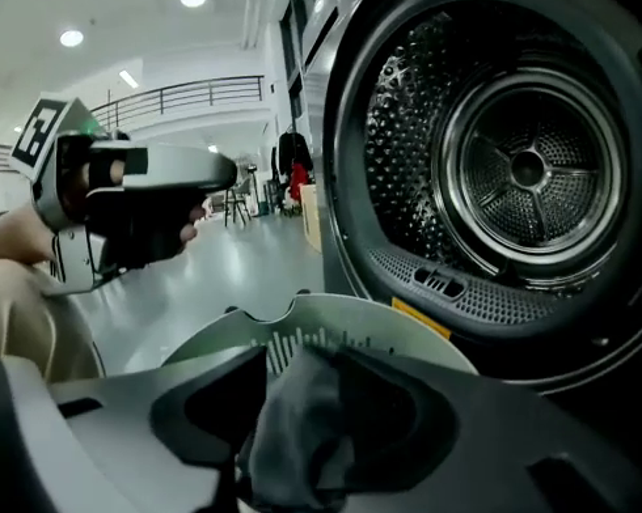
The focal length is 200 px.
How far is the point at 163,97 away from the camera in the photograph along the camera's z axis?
3157mm

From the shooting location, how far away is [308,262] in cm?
129.7

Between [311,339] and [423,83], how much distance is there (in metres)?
0.68

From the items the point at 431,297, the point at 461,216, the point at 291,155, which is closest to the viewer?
the point at 431,297

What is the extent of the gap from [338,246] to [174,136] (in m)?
5.89

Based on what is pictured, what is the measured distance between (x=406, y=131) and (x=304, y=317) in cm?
56.8

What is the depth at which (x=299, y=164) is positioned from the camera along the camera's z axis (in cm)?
310.8

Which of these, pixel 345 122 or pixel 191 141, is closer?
pixel 345 122

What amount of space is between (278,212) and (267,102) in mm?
3183

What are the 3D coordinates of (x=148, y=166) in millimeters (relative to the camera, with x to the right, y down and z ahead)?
(-110, -58, 92)

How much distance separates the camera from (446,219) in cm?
59.6

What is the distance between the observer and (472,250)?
1.807 feet

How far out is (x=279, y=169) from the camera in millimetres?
3166

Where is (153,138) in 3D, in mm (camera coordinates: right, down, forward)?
(-4136, -2986, 3424)

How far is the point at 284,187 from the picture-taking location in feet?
11.05

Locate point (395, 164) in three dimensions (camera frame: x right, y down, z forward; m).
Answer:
(0.219, -0.265, 0.527)

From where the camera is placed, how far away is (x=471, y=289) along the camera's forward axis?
0.21m

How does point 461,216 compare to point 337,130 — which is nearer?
point 337,130

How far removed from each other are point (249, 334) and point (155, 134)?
5931 millimetres

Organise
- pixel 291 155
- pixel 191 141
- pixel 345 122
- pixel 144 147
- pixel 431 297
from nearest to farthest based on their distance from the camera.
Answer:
pixel 144 147, pixel 431 297, pixel 345 122, pixel 291 155, pixel 191 141

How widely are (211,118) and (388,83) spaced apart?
545.7cm

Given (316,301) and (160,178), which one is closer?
(160,178)

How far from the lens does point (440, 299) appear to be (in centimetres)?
23.4
